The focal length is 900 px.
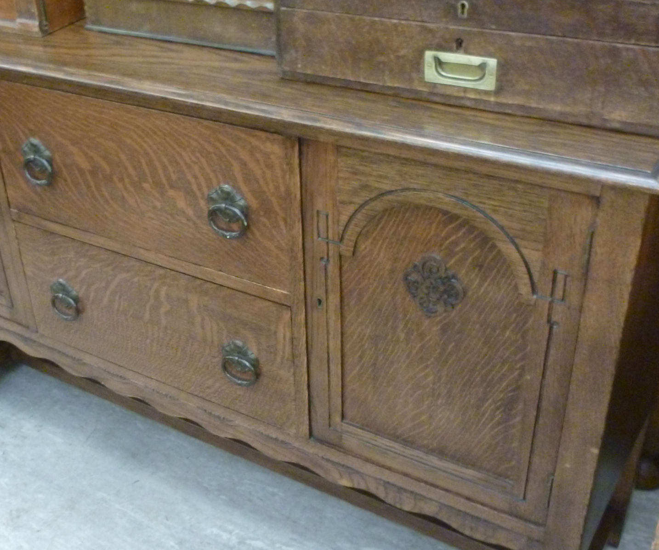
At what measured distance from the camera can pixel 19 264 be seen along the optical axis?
1619 mm

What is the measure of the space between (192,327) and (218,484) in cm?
57

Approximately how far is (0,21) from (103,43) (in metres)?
0.22

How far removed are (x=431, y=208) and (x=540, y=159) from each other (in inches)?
6.5

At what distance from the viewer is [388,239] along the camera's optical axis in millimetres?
1179

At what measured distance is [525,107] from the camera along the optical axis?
108cm

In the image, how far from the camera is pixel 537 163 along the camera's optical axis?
3.29 feet

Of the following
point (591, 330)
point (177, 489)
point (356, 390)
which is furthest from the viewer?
point (177, 489)

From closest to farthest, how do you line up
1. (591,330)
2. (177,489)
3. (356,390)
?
(591,330) < (356,390) < (177,489)

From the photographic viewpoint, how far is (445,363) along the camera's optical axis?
123 cm

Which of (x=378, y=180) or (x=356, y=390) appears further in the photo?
(x=356, y=390)

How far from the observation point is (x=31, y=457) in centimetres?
197

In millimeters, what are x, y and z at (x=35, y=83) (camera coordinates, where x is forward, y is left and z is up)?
(1366, 450, 292)

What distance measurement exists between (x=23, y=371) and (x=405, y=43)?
1.50 m

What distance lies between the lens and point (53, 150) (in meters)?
1.42

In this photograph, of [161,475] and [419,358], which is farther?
[161,475]

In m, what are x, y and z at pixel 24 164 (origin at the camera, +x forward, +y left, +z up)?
(1.46, 0.50, 0.18)

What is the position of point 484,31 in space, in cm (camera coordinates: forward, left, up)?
(106, -18, 28)

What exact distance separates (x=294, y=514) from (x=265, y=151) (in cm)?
91

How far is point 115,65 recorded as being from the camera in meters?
1.32

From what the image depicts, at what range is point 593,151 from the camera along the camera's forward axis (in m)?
1.00

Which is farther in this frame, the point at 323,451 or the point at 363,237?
the point at 323,451

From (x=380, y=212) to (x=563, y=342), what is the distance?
28 cm
